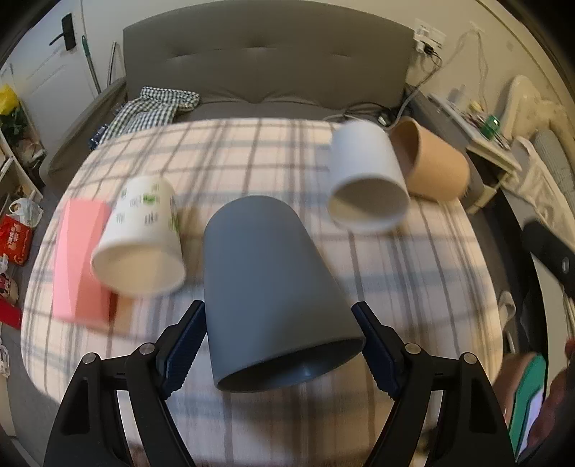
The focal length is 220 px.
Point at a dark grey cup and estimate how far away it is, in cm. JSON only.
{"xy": [282, 325], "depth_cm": 7.5}
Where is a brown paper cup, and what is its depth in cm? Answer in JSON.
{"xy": [436, 171], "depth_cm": 17.5}
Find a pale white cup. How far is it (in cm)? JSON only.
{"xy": [136, 258], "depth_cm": 14.8}
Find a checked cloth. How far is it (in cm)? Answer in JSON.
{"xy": [422, 276], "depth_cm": 17.9}
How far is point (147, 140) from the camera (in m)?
0.258
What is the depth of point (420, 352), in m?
0.065
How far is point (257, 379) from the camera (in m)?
0.102
